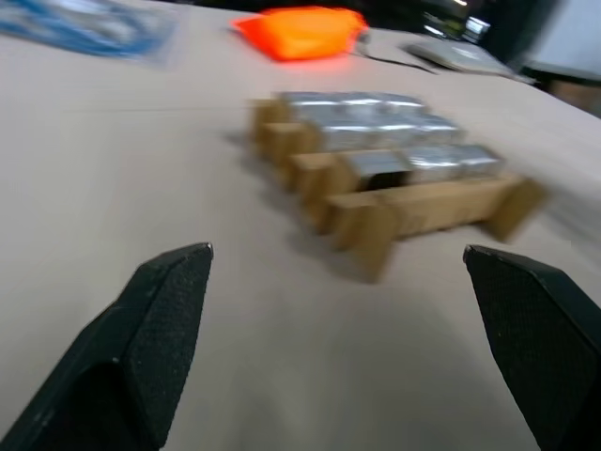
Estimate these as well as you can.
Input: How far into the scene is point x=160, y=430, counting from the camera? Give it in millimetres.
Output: Somewhere near 67 mm.
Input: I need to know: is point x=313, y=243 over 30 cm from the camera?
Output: no
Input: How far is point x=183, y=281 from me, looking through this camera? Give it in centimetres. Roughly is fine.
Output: Point x=183, y=281 sits about 8 cm away.
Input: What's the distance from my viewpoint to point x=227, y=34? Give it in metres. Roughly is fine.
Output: Roughly 0.49 m.
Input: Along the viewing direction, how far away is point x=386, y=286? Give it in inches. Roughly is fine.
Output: Around 8 in.
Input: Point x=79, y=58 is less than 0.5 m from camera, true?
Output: yes
